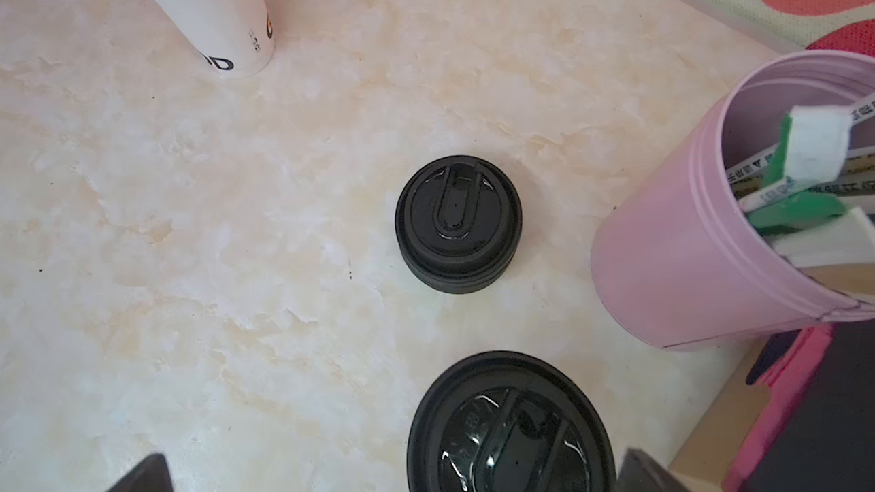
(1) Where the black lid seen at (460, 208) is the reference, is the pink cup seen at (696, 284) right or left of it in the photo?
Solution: Right.
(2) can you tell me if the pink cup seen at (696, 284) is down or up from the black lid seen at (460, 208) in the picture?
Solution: Down.
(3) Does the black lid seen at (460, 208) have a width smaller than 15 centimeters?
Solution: Yes.
